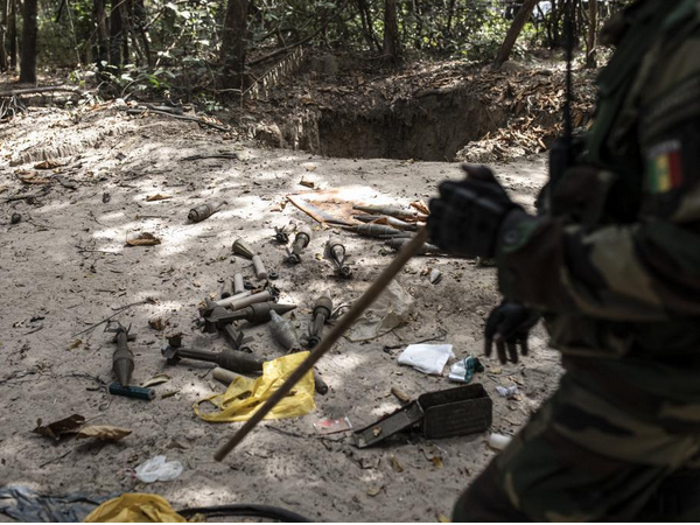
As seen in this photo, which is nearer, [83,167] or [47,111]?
[83,167]

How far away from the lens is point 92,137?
7417mm

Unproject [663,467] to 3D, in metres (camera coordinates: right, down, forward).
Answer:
(0.74, 0.48, 1.45)

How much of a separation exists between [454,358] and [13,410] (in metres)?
2.43

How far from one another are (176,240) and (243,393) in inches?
89.5

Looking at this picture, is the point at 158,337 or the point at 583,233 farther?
the point at 158,337

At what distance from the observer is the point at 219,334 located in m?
3.97

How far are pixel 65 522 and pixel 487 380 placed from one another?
2.19 metres

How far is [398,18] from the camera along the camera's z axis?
1191 centimetres

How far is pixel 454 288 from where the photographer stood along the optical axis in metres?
4.43

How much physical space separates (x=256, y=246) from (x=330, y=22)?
24.0ft

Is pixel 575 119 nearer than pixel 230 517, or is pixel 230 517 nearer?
pixel 230 517

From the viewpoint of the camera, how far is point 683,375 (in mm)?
1327

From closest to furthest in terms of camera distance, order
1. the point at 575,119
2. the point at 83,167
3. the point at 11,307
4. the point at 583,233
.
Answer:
the point at 583,233 < the point at 11,307 < the point at 83,167 < the point at 575,119

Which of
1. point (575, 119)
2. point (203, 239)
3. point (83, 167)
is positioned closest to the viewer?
point (203, 239)

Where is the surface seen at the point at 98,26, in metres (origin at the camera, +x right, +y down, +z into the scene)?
(-3.69, -3.47, 9.08)

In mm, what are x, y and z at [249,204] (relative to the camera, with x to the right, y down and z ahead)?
(-953, -546, 5825)

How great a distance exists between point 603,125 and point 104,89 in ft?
29.3

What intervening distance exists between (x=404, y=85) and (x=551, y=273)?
968cm

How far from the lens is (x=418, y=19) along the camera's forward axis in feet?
38.5

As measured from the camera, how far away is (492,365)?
11.8 feet

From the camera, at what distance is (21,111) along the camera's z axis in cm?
858

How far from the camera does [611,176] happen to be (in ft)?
4.54
